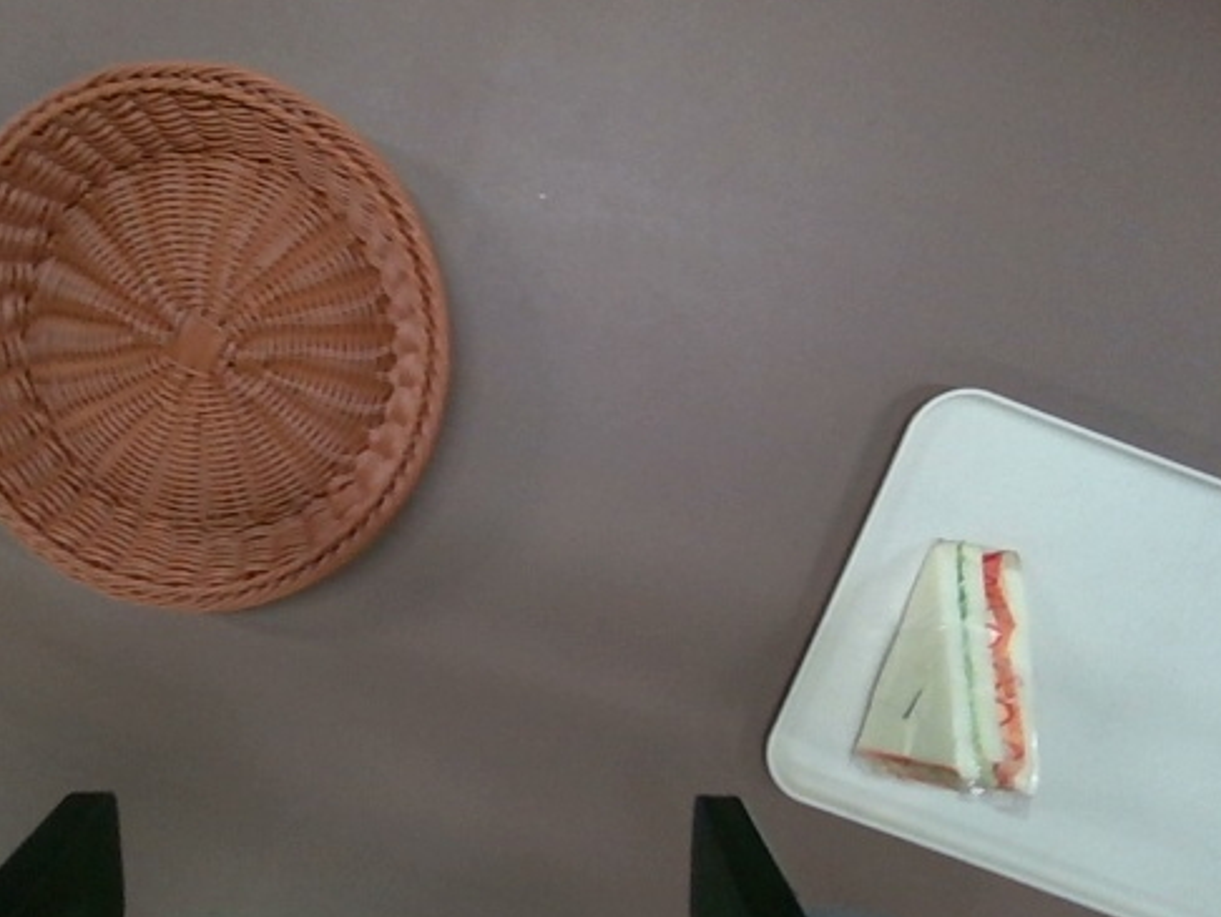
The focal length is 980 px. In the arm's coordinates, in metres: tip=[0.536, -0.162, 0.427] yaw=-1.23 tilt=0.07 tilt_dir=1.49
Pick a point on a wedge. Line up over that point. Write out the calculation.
Wedge: at (960, 704)
Going straight down, the gripper lands at: (509, 489)
Gap right in the image ~ 0.233 m
Gap up in the image ~ -0.102 m
Image right, in the arm's axes = (cos(yaw), sin(yaw)) = (cos(-1.23), sin(-1.23)) = (0.334, -0.942)
Image up, in the arm's axes = (-sin(yaw), cos(yaw)) = (0.942, 0.334)
Move = gap right * image right + gap up * image up = 0.233 * (0.334, -0.942) + (-0.102) * (0.942, 0.334) = (-0.018, -0.254) m
Target = tip + move = (0.536, -0.162) + (-0.018, -0.254) = (0.518, -0.416) m
Length of the move = sqrt((-0.018)**2 + (-0.254)**2) = 0.255 m
Already lined up (within 0.02 m)? 0.255 >= 0.02, so no
